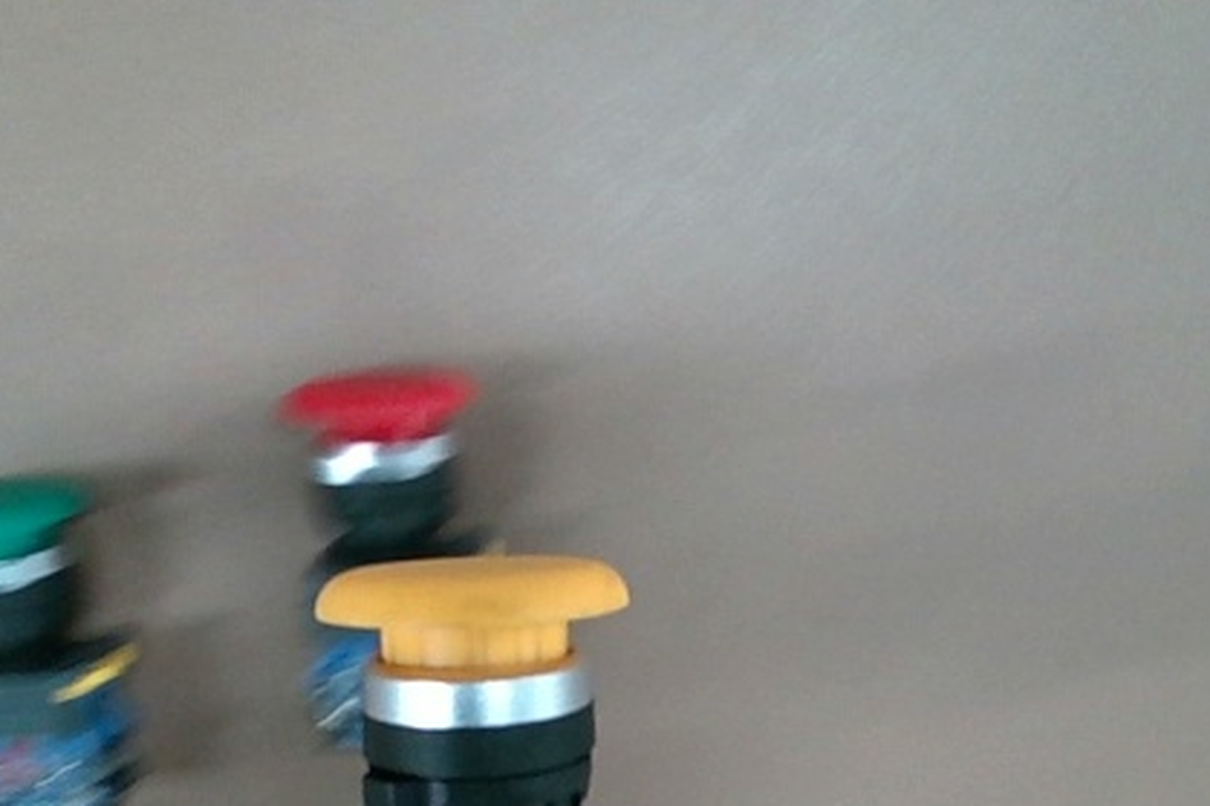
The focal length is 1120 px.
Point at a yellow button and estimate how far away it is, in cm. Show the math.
Location: (489, 616)
Endpoints: (349, 626), (625, 605)
Size in the image = √((625 − 349)² + (626 − 605)²) = 277 px
Actual size ≈ 3.6 cm
Distance from the camera = focal length × actual size / size in the image = 1120 × 3.6 / 277 = 14.6 cm
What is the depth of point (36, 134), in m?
0.24
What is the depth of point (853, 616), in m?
0.27
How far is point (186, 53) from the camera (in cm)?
23.7
